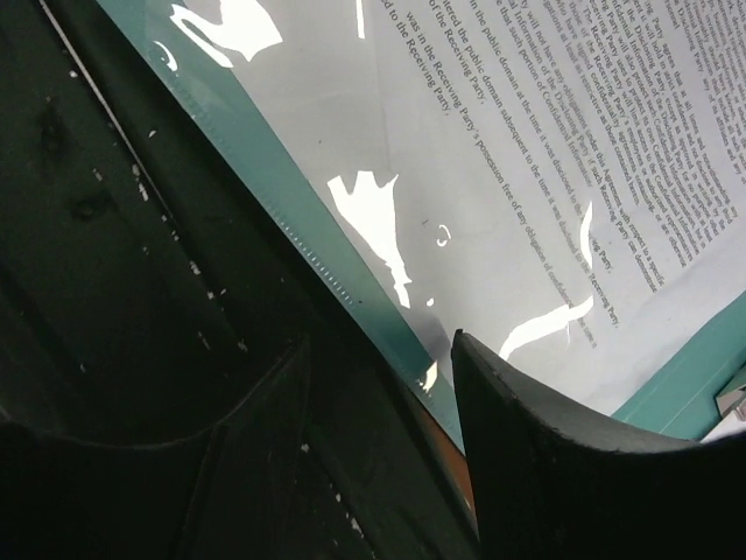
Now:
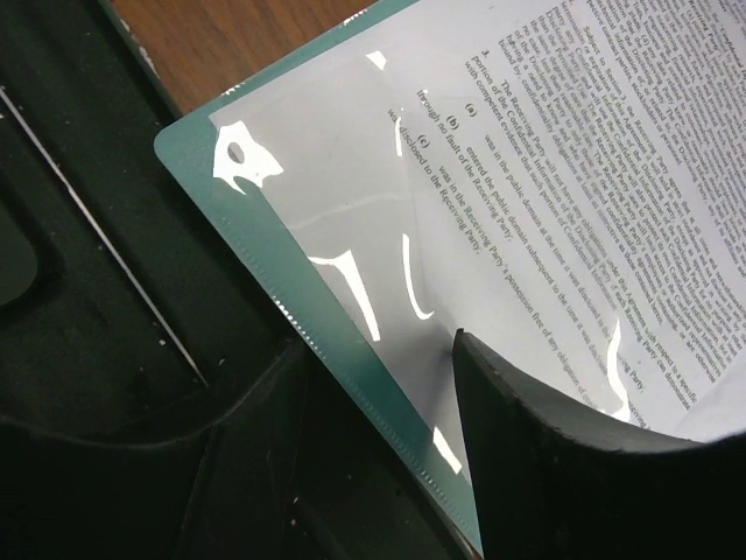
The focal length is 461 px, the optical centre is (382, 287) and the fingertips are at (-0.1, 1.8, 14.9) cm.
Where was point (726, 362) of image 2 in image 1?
[700, 247]
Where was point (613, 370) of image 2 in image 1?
[583, 249]
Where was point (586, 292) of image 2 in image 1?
[561, 165]
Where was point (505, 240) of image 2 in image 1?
[477, 102]
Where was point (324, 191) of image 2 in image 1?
out of view
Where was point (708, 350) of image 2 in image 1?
[682, 234]
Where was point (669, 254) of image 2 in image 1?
[654, 130]
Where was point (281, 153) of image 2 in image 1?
out of view
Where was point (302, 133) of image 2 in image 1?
out of view
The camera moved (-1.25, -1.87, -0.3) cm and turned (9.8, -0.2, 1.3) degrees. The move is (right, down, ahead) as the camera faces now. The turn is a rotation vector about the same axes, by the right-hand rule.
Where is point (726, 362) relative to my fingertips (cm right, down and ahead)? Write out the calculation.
Match in image 1: (700, 247)
Lens distortion: small
Corrected for the turn = (700, 247) rotated by (-9.8, 0.2, -1.3) degrees = (702, 319)
Disparity in y = 319 − 362 = -43 px
Pixels from centre = 319 − 287 = 32 px
Depth = (focal length × move down − pixels from centre × move ahead) ÷ disparity = (461 × (-1.87) − 32 × (-0.3)) ÷ (-43) = (-862.07 − (-9.6)) ÷ (-43) = -852.47 ÷ (-43) = 19.8 cm
Right of the camera ≈ 15.1 cm
Down from the camera ≈ 3.3 cm
From the fingertips = (right, down, depth) − fingertips = (15.1, 3.3, 19.8) − (-0.1, 1.8, 14.9) = (15.2, 1.5, 4.9) cm
Would closing now pinch that exact spot? no
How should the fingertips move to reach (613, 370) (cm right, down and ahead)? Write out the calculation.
Match in image 1: (583, 249)
Lens distortion: small
Corrected for the turn = (583, 249) rotated by (-9.8, 0.2, -1.3) degrees = (585, 323)
Disparity in y = 323 − 370 = -47 px
Pixels from centre = 323 − 287 = 36 px
Depth = (focal length × move down − pixels from centre × move ahead) ÷ disparity = (461 × (-1.87) − 36 × (-0.3)) ÷ (-47) = (-862.07 − (-10.8)) ÷ (-47) = -851.27 ÷ (-47) = 18.1 cm
Right of the camera = (x − centre x) × depth ÷ focal length = (613 − 382) × 18.1 ÷ 461 = 9.1 cm
Down from the camera = (y − centre y) × depth ÷ focal length = (370 − 287) × 18.1 ÷ 461 = 3.3 cm
From the fingertips = (right, down, depth) − fingertips = (9.1, 3.3, 18.1) − (-0.1, 1.8, 14.9) = (9.2, 1.5, 3.2) cm
Would closing now pinch that exact spot? no
